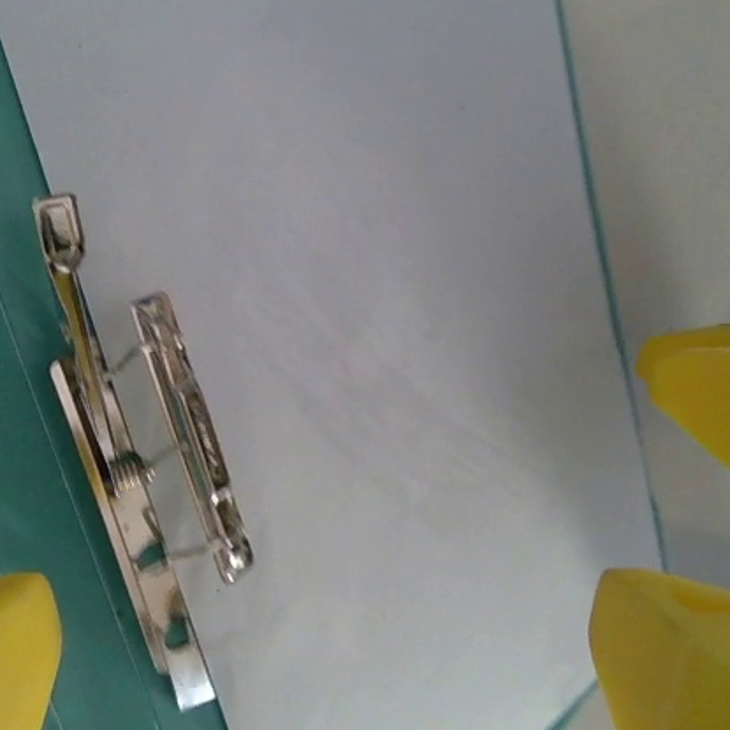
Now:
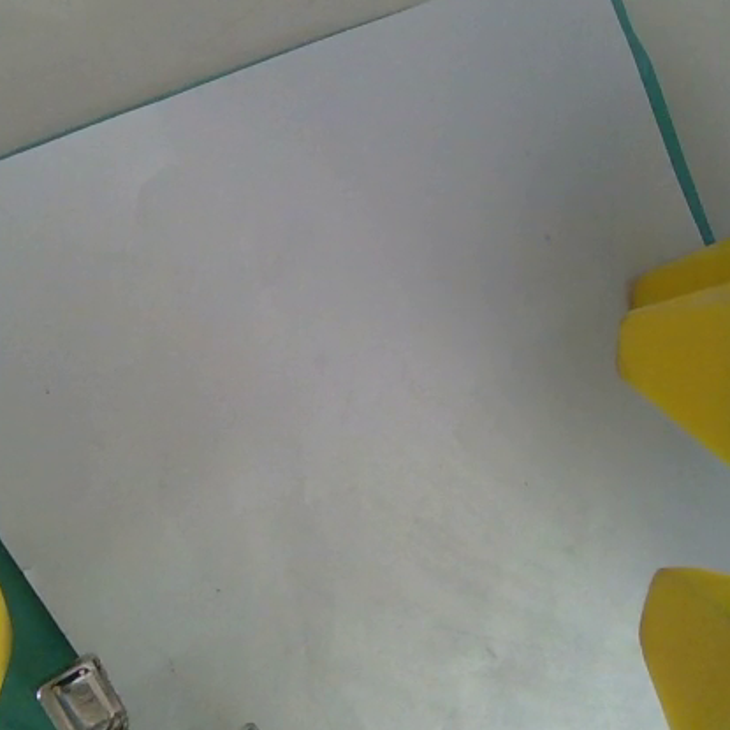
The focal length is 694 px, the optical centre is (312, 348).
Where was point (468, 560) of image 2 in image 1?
[344, 298]
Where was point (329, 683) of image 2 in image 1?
[224, 334]
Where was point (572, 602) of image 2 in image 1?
[418, 367]
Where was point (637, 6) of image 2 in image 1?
out of view
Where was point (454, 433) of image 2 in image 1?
[352, 204]
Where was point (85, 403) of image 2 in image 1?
[93, 67]
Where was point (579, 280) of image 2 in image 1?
[472, 139]
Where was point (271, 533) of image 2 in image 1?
[203, 212]
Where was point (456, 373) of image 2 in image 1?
[362, 163]
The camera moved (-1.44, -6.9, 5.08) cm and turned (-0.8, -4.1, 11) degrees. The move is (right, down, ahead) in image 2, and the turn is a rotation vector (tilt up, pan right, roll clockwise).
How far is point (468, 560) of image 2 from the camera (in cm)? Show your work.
Match in image 1: (344, 298)
Lens distortion: small
With the camera's turn undone = (344, 298) rotated by (0.8, 4.1, -11) degrees = (383, 278)
Parallax in y = 278 - 560 = -282 px
Pixels from centre = 278 - 348 = -70 px
Depth = (focal length * move down - pixels from centre * move ahead) / parallax = (694 * (-6.9) - (-70) * 5.08) / (-282) = (-4788.6 - (-355.6)) / (-282) = -4433 / (-282) = 15.7 cm
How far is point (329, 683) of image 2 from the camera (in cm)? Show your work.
Match in image 1: (224, 334)
Lens distortion: small
With the camera's turn undone = (224, 334) rotated by (0.8, 4.1, -11) degrees = (272, 337)
Parallax in y = 337 - 683 = -346 px
Pixels from centre = 337 - 348 = -11 px
Depth = (focal length * move down - pixels from centre * move ahead) / parallax = (694 * (-6.9) - (-11) * 5.08) / (-346) = (-4788.6 - (-55.88)) / (-346) = -4732.72 / (-346) = 13.7 cm
